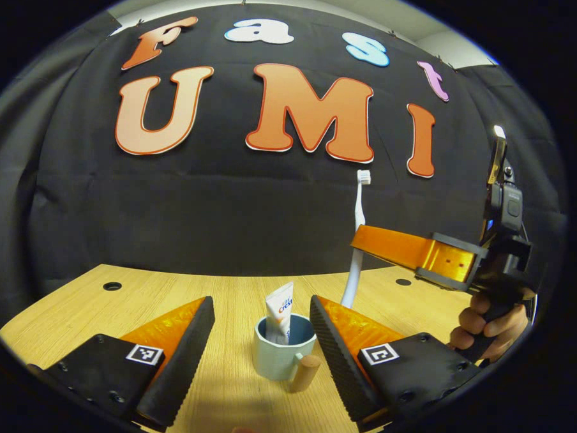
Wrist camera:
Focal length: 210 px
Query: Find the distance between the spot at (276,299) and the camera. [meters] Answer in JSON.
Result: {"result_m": 0.204}
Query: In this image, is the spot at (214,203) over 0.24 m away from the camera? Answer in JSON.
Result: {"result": true}
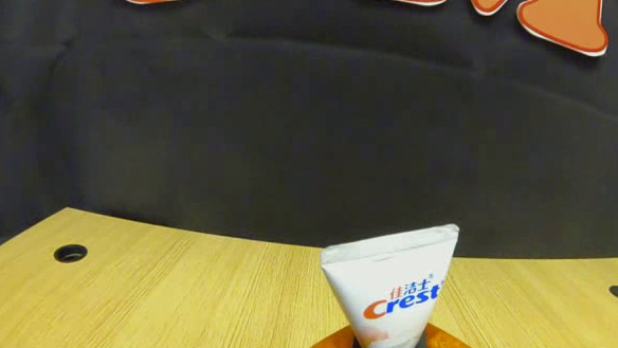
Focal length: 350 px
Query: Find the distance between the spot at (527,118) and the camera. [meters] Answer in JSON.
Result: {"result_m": 0.409}
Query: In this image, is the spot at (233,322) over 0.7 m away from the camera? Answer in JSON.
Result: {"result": false}
